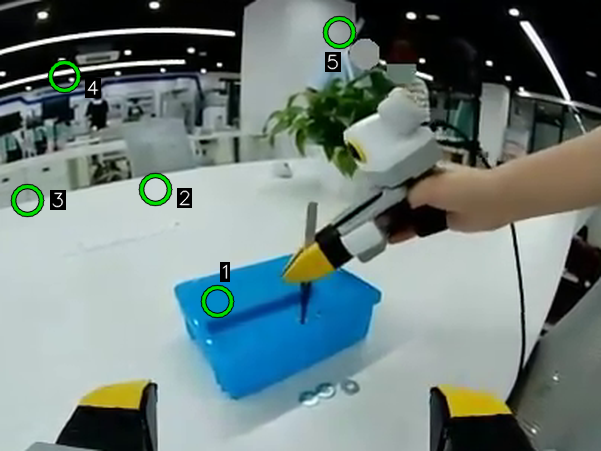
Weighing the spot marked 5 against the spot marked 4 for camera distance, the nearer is the spot marked 5.
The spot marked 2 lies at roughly 0.85 m from the camera.
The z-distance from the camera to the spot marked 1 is 0.31 m.
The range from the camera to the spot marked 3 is 1.73 m.
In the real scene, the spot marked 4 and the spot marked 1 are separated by 5.35 m, point to point.
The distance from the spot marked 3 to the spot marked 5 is 3.23 m.
